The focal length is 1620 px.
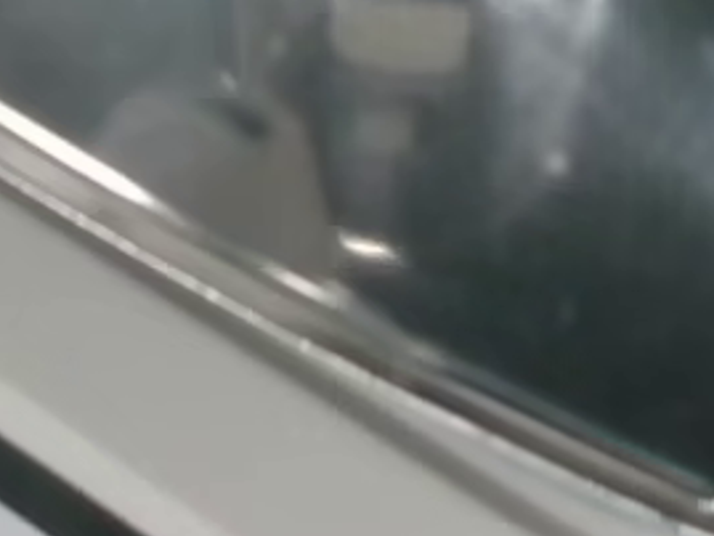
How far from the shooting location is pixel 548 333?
6.09 inches

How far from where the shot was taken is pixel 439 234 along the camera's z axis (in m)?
0.159

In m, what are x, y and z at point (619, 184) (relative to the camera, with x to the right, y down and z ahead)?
(0.026, -0.008, 0.162)

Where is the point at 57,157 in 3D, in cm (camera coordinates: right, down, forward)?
(-3.0, -1.1, 16.1)

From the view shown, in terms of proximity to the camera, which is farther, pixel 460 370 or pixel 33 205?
pixel 33 205

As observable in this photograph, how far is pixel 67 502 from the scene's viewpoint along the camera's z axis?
167mm

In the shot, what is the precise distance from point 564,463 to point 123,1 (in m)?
0.068

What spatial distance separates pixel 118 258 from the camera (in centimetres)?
17.5

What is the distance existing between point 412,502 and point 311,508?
1.0cm

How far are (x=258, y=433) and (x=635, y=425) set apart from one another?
0.039 m

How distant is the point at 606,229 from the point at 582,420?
0.069 ft

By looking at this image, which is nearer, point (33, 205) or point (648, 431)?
point (648, 431)

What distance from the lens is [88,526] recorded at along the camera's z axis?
16.6cm

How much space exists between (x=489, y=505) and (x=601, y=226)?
30mm

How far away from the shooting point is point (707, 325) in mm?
155

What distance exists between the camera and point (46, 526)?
0.167 m

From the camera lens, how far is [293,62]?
16.8cm

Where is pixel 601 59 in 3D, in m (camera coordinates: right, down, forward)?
(0.025, -0.021, 0.169)

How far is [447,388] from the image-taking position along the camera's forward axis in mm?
150

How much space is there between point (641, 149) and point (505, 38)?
0.061 feet
